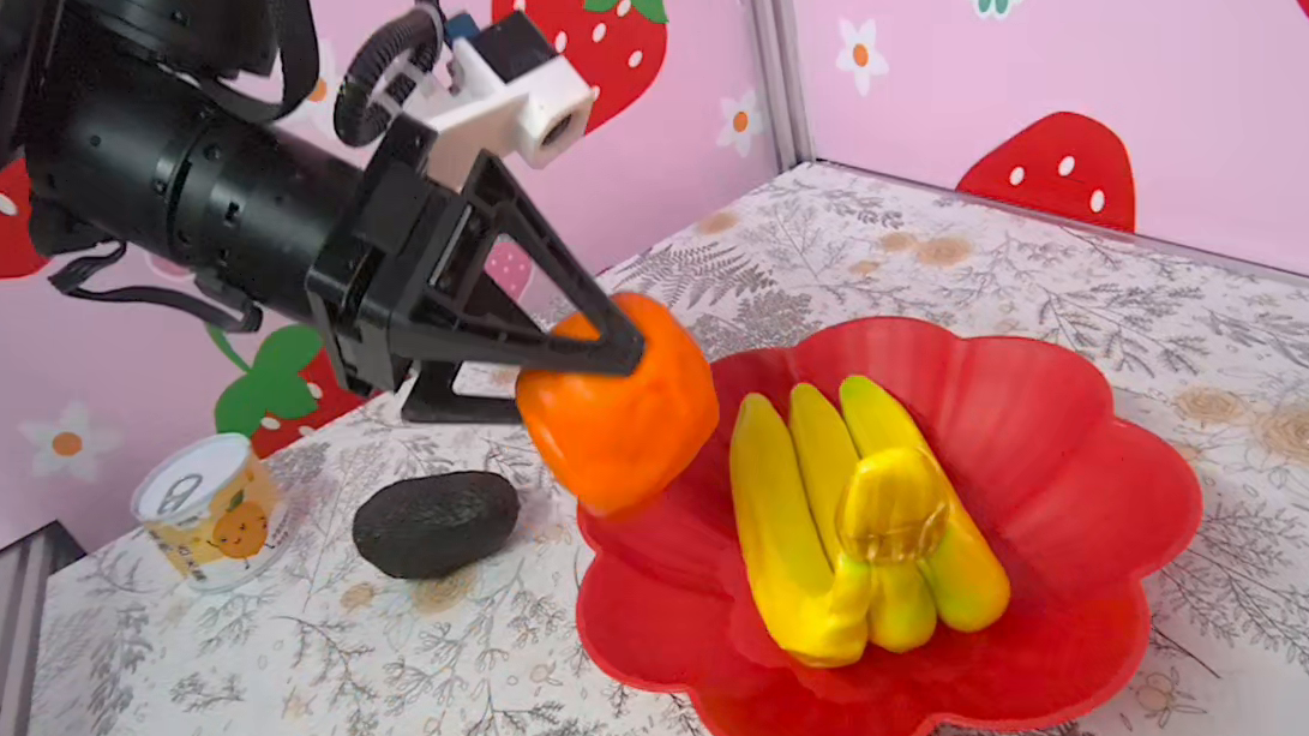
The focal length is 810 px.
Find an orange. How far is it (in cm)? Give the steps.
Location: (618, 434)
Edges: (548, 465), (698, 348)
Size in the image = sqrt((698 - 548)**2 + (465 - 348)**2) = 190 px
Actual size ~ 6.3 cm
Depth = focal length * actual size / size in the image = 810 * 6.3 / 190 = 26.9 cm
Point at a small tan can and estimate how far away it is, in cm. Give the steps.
Location: (210, 494)
Edges: (175, 454), (255, 575)
Size in the image = sqrt((255 - 175)**2 + (575 - 454)**2) = 145 px
Actual size ~ 9.1 cm
Depth = focal length * actual size / size in the image = 810 * 9.1 / 145 = 50.8 cm
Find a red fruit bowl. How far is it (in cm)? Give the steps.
Location: (1074, 489)
Edges: (577, 613), (1189, 467)
Size in the image = sqrt((1189 - 577)**2 + (613 - 467)**2) = 629 px
Actual size ~ 24.9 cm
Depth = focal length * actual size / size in the image = 810 * 24.9 / 629 = 32.1 cm
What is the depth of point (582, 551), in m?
0.448
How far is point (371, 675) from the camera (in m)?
0.418
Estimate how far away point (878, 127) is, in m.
0.736
